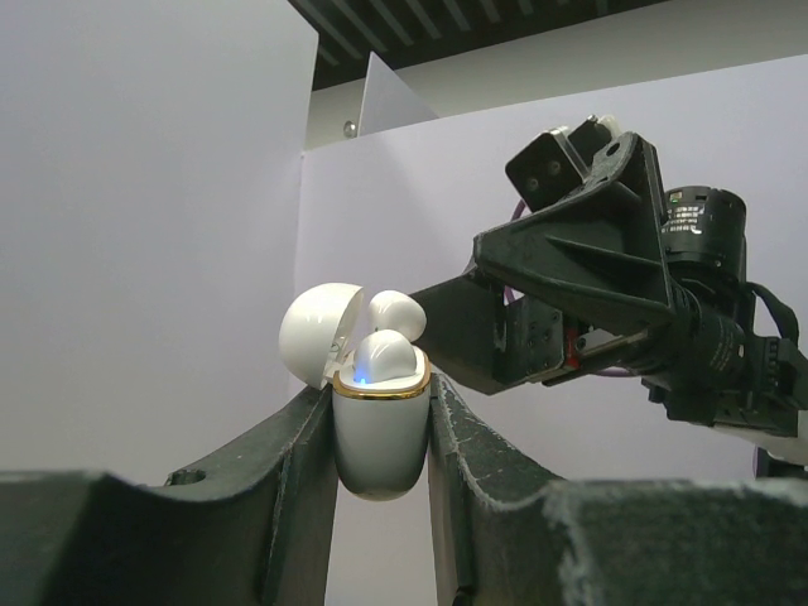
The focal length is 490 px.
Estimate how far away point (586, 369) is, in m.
0.233
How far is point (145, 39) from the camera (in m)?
0.731
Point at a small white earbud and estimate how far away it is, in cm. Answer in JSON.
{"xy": [397, 312], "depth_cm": 14.4}
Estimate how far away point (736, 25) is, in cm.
191.9
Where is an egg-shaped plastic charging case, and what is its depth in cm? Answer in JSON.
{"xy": [380, 417], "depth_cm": 10.5}
